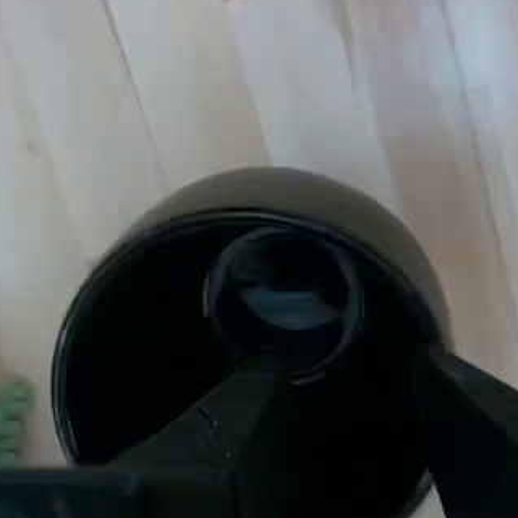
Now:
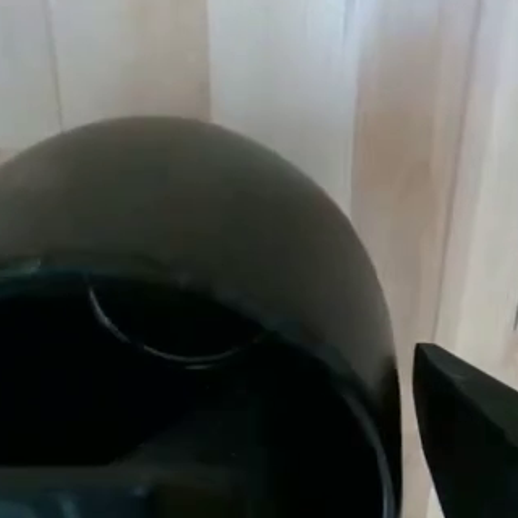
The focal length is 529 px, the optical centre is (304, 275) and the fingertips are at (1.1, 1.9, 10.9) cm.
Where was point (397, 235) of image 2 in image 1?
[447, 228]
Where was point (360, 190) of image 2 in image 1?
[404, 198]
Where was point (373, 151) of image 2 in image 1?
[405, 165]
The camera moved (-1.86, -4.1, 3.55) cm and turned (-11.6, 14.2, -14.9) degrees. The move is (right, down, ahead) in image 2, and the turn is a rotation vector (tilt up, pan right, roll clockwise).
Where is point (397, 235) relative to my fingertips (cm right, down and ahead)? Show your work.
Same point in image 1: (447, 228)
Lens distortion: small
Corrected for the turn = (447, 228) rotated by (11.6, -14.2, 14.9) degrees = (337, 143)
Parallax in y = 143 - 235 = -92 px
Pixels from centre = 143 - 275 = -132 px
Depth = (focal length * move down - pixels from centre * move ahead) / parallax = (529 * (-4.1) - (-132) * 3.55) / (-92) = (-2168.9 - (-468.6)) / (-92) = -1700.3 / (-92) = 18.5 cm
Right of the camera = (x - centre x) * depth / focal length = (397 - 304) * 18.5 / 529 = 3.3 cm
Down from the camera = (y - centre y) * depth / focal length = (235 - 275) * 18.5 / 529 = -1.4 cm
Offset = (right, down, depth) - fingertips = (3.3, -1.4, 18.5) - (1.1, 1.9, 10.9) = (2.2, -3.3, 7.6) cm
Is that point where the fingertips would close? no
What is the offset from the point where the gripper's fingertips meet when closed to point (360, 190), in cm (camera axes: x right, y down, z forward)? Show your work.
Same point in image 1: (404, 198)
Lens distortion: small
Corrected for the turn = (404, 198) rotated by (11.6, -14.2, 14.9) degrees = (305, 100)
Parallax in y = 100 - 190 = -90 px
Pixels from centre = 100 - 275 = -175 px
Depth = (focal length * move down - pixels from centre * move ahead) / parallax = (529 * (-4.1) - (-175) * 3.55) / (-90) = (-2168.9 - (-621.25)) / (-90) = -1547.65 / (-90) = 17.2 cm
Right of the camera = (x - centre x) * depth / focal length = (360 - 304) * 17.2 / 529 = 1.8 cm
Down from the camera = (y - centre y) * depth / focal length = (190 - 275) * 17.2 / 529 = -2.8 cm
Offset = (right, down, depth) - fingertips = (1.8, -2.8, 17.2) - (1.1, 1.9, 10.9) = (0.7, -4.7, 6.3) cm
Is that point where the fingertips would close? no
